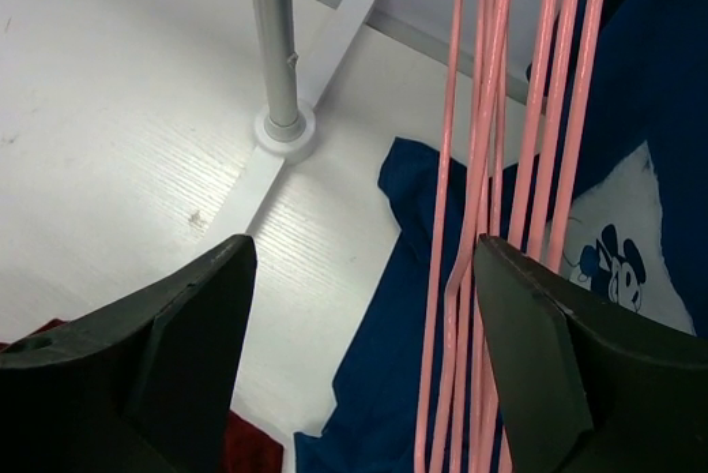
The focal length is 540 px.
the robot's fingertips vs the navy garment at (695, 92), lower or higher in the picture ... lower
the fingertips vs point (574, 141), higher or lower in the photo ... lower
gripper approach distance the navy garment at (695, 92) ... 13.8 cm
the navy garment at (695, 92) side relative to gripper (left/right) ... right
